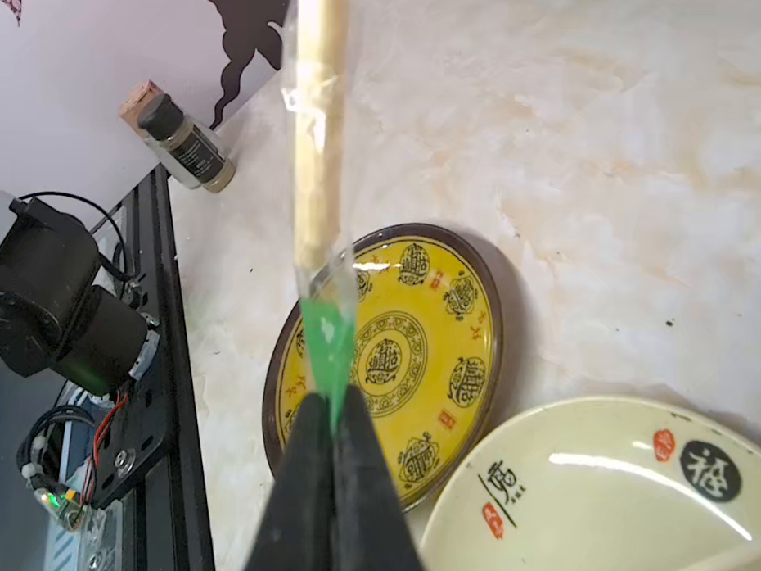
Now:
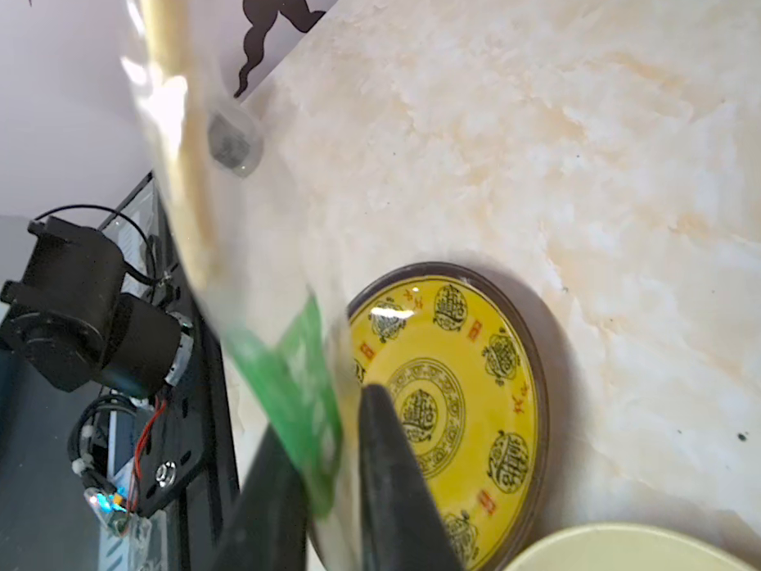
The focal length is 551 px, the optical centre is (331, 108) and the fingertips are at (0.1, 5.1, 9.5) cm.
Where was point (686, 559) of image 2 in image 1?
[625, 417]
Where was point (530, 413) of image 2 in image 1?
[487, 337]
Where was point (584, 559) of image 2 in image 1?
[536, 435]
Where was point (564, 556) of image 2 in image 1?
[517, 437]
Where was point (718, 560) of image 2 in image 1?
[652, 409]
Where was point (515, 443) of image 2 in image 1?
[473, 365]
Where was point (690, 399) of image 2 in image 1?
[625, 302]
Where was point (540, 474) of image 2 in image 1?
[495, 387]
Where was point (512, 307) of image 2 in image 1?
[473, 252]
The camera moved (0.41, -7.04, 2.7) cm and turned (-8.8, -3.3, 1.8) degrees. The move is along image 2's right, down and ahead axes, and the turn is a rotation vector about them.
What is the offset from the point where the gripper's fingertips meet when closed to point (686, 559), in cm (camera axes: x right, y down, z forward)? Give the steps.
In image 1: (625, 417)
Lens distortion: small
With the camera's turn undone = (625, 417) rotated by (8.8, 3.3, -1.8) degrees = (653, 312)
Shift in y = 312 - 559 = -247 px
Pixels from centre = 312 - 108 = 204 px
Depth = (focal length * move down - pixels from centre * move ahead) / shift = (551 * (-7.04) - 204 * 2.7) / (-247) = (-3879.04 - 550.8) / (-247) = -4429.84 / (-247) = 17.9 cm
Right of the camera: about 11.6 cm
Down from the camera: about 13.7 cm
Offset = (right, down, depth) - fingertips = (11.6, 13.7, 17.9) - (0.1, 5.1, 9.5) = (11.5, 8.6, 8.4) cm
Between the fingers? no
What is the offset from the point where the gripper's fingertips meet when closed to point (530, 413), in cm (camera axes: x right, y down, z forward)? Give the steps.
In image 1: (487, 337)
Lens distortion: small
With the camera's turn undone = (487, 337) rotated by (8.8, 3.3, -1.8) degrees = (519, 241)
Shift in y = 241 - 413 = -172 px
Pixels from centre = 241 - 108 = 133 px
Depth = (focal length * move down - pixels from centre * move ahead) / shift = (551 * (-7.04) - 133 * 2.7) / (-172) = (-3879.04 - 359.1) / (-172) = -4238.14 / (-172) = 24.6 cm
Right of the camera: about 9.0 cm
Down from the camera: about 12.7 cm
Offset = (right, down, depth) - fingertips = (9.0, 12.7, 24.6) - (0.1, 5.1, 9.5) = (8.9, 7.6, 15.1) cm
Between the fingers? no
